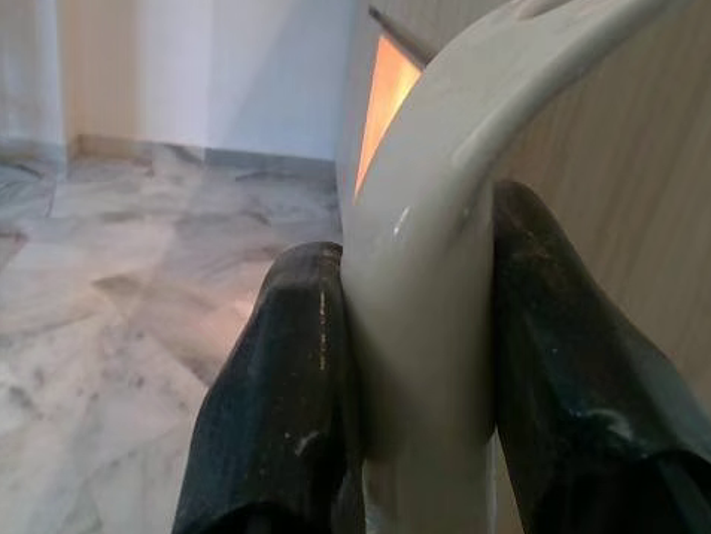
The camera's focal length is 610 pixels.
### Pixel (x=708, y=64) is it farther from camera than the dustpan handle at (x=461, y=166)?
(1) No
(2) Yes
2

### Pixel (x=656, y=120) is it farther from camera than pixel (x=391, y=236)?
(1) No
(2) Yes
2

### Pixel (x=613, y=266) is it farther from camera than pixel (x=452, y=166)?
(1) No
(2) Yes
2

### Pixel (x=425, y=390) is it farther from camera than pixel (x=455, y=6)?
(1) No
(2) Yes
1

### Say how far pixel (x=613, y=266) is from the dustpan handle at (x=461, y=166).
(1) 21.3 cm
(2) 38.4 cm
(3) 69.0 cm
(4) 11.9 cm
3

### Measure pixel (x=425, y=390) to pixel (x=452, y=166), straight line.
(1) 1.7 cm
(2) 2.8 cm
2

### What is the direct line distance between pixel (x=455, y=6) and pixel (x=391, y=236)?
(1) 137.8 cm
(2) 85.8 cm
(3) 53.4 cm
2

